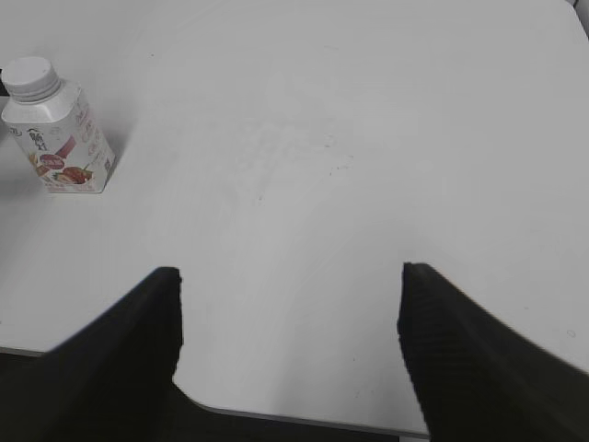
### How far does the arm still need to advance before the fingertips are even with the cap at column 29, row 77? [centimeters]
27.2 cm.

### Which side of the fingers is the cap at column 29, row 77 on, and how far over? [centimeters]
20.0 cm to the left.

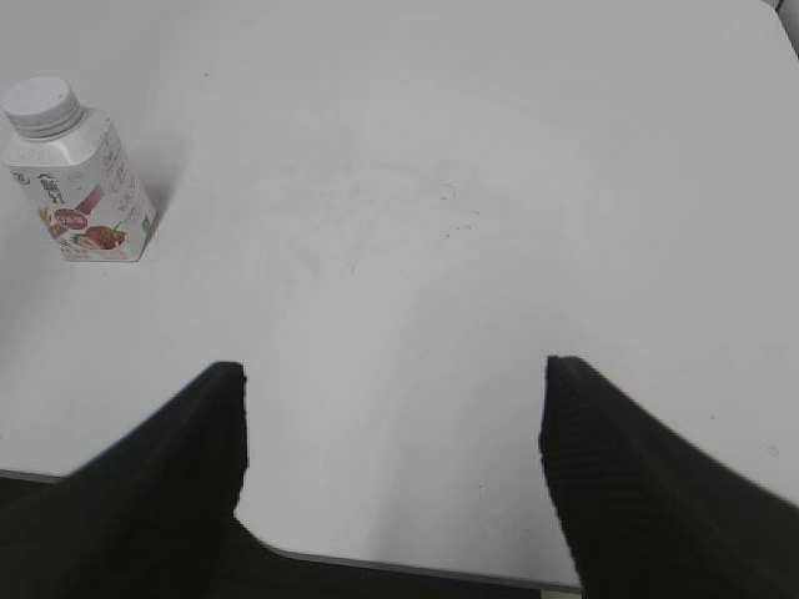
### How far does the arm still need to advance before the fingertips are even with the cap? [centimeters]
27.2 cm.

### Which side of the fingers is the cap on, and how far over? [centimeters]
19.9 cm to the left.

